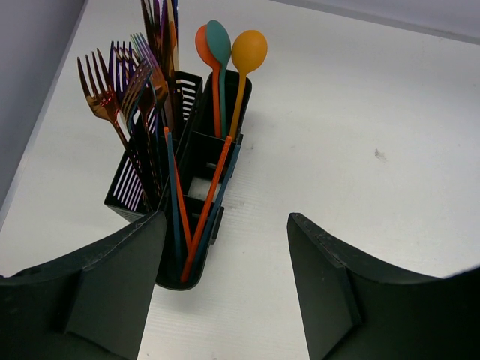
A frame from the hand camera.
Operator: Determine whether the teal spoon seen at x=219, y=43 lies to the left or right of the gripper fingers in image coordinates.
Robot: left
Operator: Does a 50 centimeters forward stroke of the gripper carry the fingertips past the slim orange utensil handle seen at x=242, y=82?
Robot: yes
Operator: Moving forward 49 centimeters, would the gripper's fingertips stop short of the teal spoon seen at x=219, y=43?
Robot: no
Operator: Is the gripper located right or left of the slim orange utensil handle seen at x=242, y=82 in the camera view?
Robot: left
